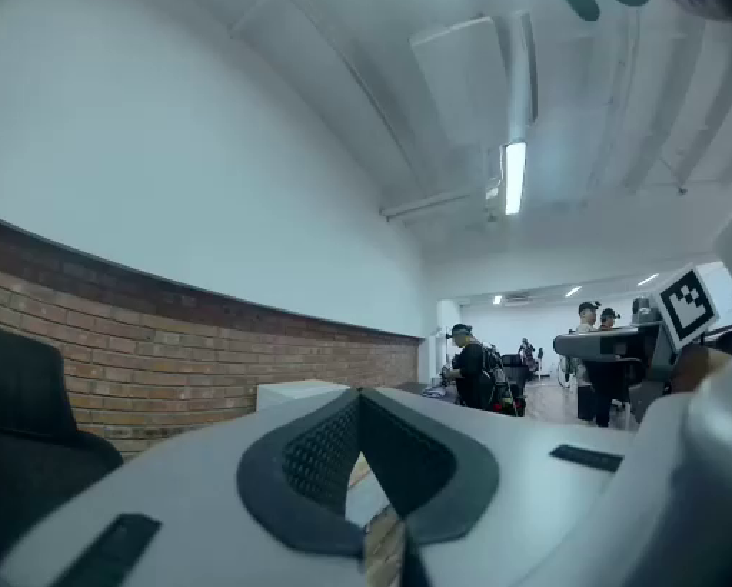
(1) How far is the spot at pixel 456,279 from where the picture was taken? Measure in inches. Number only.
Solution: 144.5
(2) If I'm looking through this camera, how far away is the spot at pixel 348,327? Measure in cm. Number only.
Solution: 194.3
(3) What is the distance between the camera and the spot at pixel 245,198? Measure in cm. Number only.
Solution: 98.1
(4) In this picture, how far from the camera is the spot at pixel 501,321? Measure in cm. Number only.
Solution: 591.5
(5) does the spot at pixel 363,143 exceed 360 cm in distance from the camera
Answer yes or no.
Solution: No.
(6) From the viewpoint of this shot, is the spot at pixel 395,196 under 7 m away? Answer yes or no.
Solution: Yes.
